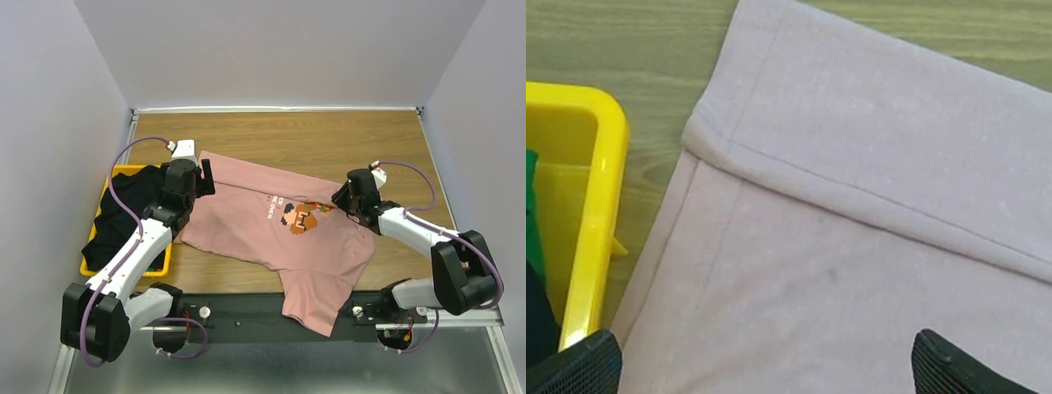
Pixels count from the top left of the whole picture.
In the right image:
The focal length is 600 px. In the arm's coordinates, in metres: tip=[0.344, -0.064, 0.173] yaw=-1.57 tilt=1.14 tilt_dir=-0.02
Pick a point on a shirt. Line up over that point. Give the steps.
Shirt: at (830, 156)
Where the gripper would land: (761, 387)
Offset right in the image ≈ 0.036 m
Offset up in the image ≈ 0.122 m
Image right, in the arm's axes = (cos(yaw), sin(yaw)) = (cos(-1.57), sin(-1.57)) = (0.001, -1.000)
Image up, in the arm's axes = (-sin(yaw), cos(yaw)) = (1.000, 0.001)
Move = offset right · image right + offset up · image up = 0.036 · (0.001, -1.000) + 0.122 · (1.000, 0.001) = (0.122, -0.036) m
Target = tip + move = (0.344, -0.064) + (0.122, -0.036) = (0.466, -0.100) m
Length of the move = √(0.122² + (-0.036)²) = 0.127 m
Lined up to begin with (within 0.02 m)? 0.127 ≥ 0.02, so no
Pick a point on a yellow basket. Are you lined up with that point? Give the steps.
Yellow basket: at (609, 156)
Where the gripper would land: (761, 387)
Offset right in the image ≈ -0.067 m
Offset up in the image ≈ 0.093 m
Image right, in the arm's axes = (cos(yaw), sin(yaw)) = (cos(-1.57), sin(-1.57)) = (0.001, -1.000)
Image up, in the arm's axes = (-sin(yaw), cos(yaw)) = (1.000, 0.001)
Move = offset right · image right + offset up · image up = -0.067 · (0.001, -1.000) + 0.093 · (1.000, 0.001) = (0.093, 0.067) m
Target = tip + move = (0.344, -0.064) + (0.093, 0.067) = (0.437, 0.003) m
Length of the move = √(0.093² + 0.067²) = 0.115 m
Lined up (within 0.02 m)? 0.115 ≥ 0.02, so no
